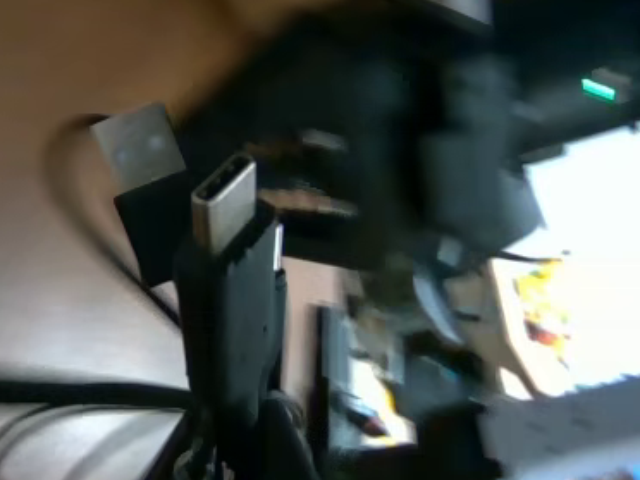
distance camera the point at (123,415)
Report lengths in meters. 0.33 meters
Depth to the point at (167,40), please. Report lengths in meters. 0.55 meters
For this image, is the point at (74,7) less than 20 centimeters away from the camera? no
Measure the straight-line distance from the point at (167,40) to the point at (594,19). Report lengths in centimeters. 47 centimeters
